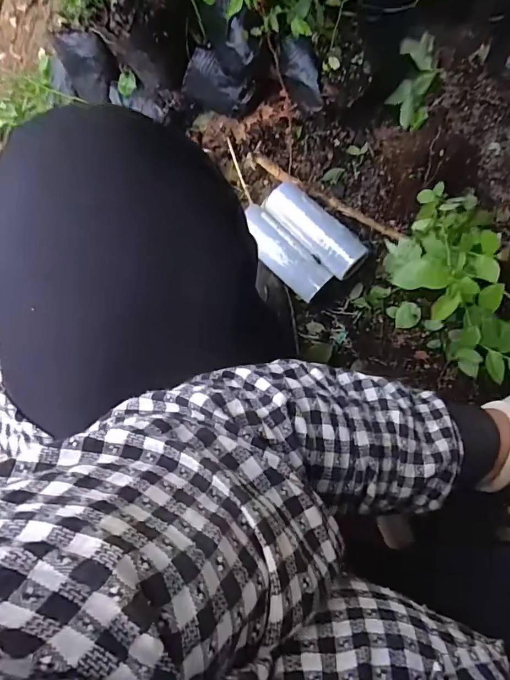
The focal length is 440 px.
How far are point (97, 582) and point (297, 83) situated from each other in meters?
0.63

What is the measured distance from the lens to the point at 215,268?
0.33m

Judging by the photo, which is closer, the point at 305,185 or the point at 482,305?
the point at 482,305

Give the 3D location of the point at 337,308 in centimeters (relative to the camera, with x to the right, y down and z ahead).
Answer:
(12.0, -4.5, 63.8)

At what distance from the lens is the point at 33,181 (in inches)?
10.50

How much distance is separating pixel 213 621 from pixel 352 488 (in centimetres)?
15.2

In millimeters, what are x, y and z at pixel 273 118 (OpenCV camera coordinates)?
(27, -326, 649)

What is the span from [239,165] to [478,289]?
402 mm

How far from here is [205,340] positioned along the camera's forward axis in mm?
341

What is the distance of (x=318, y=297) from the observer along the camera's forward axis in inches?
25.69

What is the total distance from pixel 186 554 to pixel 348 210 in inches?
21.90

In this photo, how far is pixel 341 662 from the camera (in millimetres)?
159

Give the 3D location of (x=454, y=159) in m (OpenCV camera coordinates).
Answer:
(0.234, -0.212, 0.517)

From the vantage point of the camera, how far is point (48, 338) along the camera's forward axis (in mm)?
299

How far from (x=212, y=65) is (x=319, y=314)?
14.66 inches

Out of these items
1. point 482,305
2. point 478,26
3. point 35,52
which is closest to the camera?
point 482,305

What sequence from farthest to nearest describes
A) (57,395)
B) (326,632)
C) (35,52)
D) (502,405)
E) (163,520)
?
(35,52)
(502,405)
(57,395)
(326,632)
(163,520)

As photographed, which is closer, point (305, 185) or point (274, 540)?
point (274, 540)

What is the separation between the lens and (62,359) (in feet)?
1.00

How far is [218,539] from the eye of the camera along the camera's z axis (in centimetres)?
14.7

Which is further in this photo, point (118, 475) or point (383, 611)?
point (383, 611)

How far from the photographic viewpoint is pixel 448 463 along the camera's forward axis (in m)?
0.28

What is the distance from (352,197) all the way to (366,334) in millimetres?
193
